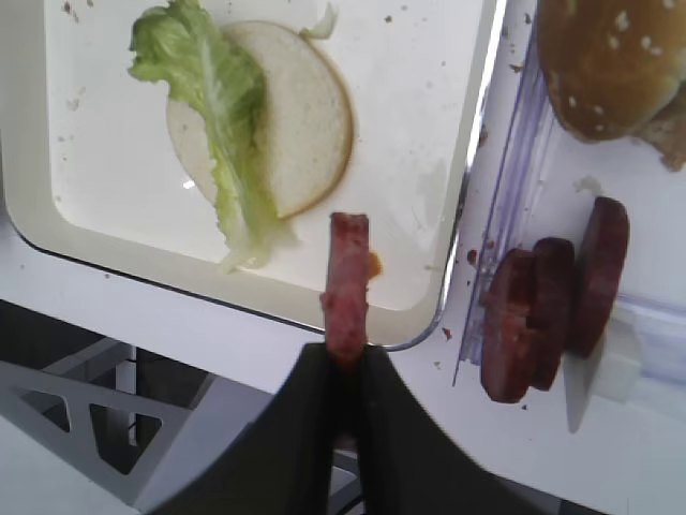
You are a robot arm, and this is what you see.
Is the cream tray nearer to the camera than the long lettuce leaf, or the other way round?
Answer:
the long lettuce leaf
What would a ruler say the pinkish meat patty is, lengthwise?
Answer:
3.6 cm
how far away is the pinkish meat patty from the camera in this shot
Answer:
11.7 cm
